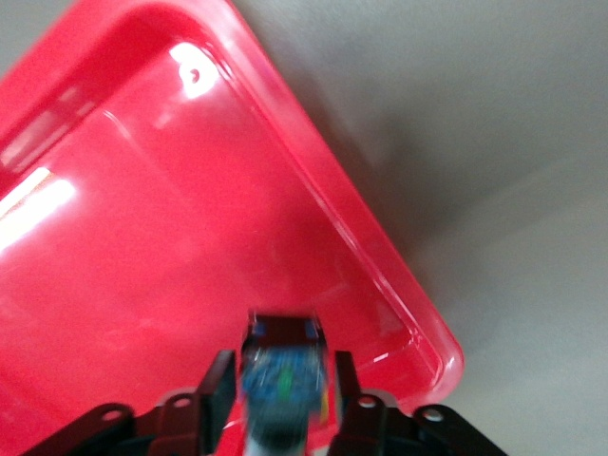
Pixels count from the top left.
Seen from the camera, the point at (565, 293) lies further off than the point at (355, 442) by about 5 inches.
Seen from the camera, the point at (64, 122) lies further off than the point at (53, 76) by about 1 inch.
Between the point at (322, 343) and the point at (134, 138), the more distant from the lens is the point at (134, 138).
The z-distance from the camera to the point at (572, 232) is 8 inches.
